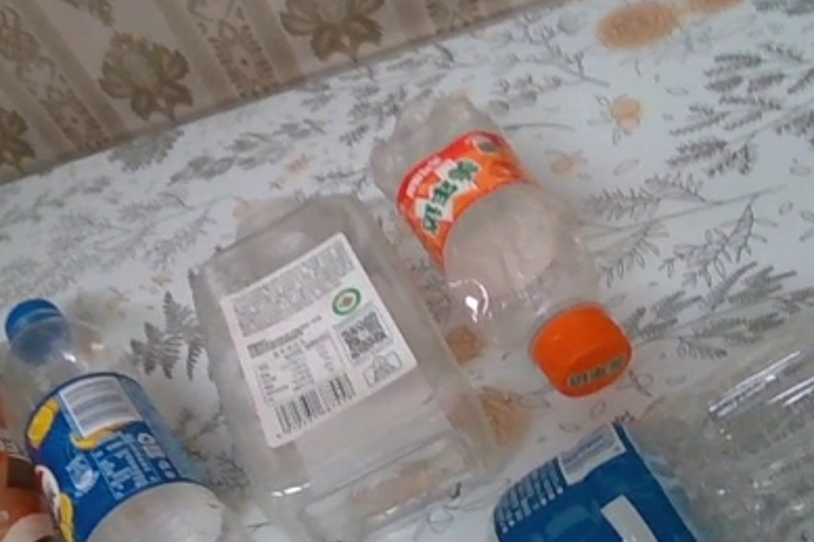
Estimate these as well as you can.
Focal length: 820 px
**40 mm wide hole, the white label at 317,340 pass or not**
no

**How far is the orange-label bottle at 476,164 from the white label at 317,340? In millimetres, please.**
about 94 mm

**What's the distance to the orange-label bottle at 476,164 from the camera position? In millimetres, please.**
about 323 mm

